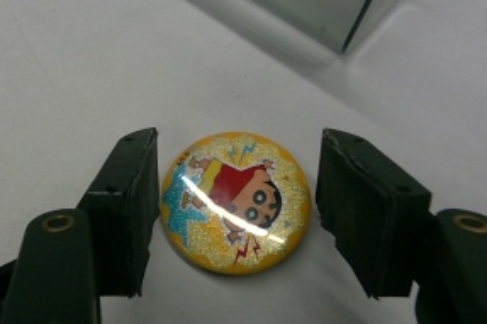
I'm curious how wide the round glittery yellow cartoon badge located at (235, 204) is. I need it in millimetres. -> 38
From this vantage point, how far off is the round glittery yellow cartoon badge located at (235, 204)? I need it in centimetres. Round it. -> 9
